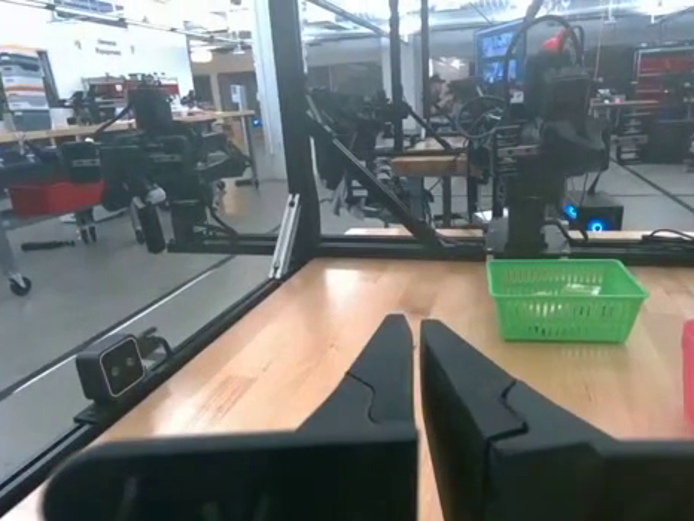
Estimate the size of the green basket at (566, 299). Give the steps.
True span ≈ 14.1 cm
Edges: (493, 299), (641, 301)
Apparent span = sqrt((641 - 493)^2 + (301 - 299)^2) = 148 px
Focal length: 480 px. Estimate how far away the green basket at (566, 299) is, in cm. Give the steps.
Distance = focal length * true span / apparent span = 480 * 14.1 / 148 = 45.7 cm
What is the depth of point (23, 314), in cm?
249.4
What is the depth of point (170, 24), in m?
3.914
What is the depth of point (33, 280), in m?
3.033
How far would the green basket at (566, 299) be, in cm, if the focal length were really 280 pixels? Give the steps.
Distance = focal length * true span / apparent span = 280 * 14.1 / 148 = 26.7 cm
